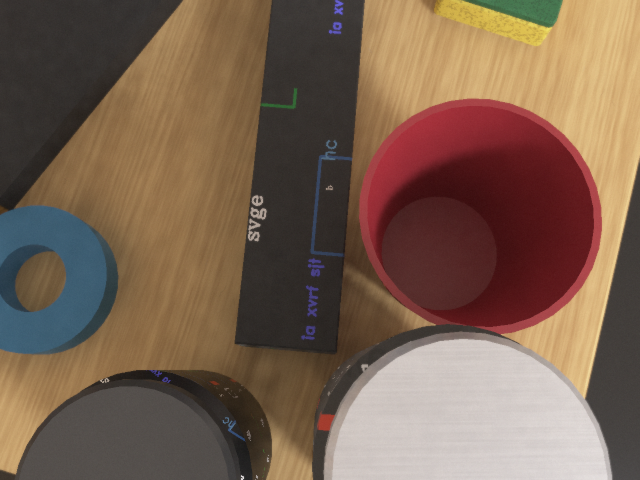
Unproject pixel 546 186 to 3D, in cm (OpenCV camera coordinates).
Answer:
(9.3, -2.2, 27.8)

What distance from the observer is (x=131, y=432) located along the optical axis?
7.90 inches

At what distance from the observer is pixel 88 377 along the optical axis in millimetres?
326

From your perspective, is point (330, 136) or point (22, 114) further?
point (22, 114)

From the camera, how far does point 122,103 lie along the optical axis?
0.353 m

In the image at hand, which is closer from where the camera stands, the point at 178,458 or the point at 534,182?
the point at 178,458

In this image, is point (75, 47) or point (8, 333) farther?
point (75, 47)

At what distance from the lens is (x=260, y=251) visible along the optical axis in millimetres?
299

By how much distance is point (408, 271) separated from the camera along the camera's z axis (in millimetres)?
333

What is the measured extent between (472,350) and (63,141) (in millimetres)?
252

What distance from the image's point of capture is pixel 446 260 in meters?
0.334

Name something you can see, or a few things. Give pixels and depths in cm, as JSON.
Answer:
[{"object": "cup", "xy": [480, 216], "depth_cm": 33.8}]

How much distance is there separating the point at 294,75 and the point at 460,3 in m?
0.099

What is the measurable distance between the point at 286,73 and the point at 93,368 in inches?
6.66

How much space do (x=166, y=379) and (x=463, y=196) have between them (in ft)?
0.586

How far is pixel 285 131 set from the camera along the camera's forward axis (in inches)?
12.19

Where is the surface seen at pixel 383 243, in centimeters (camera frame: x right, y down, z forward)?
(3.2, 0.2, 33.5)

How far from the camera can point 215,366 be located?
32.7 cm
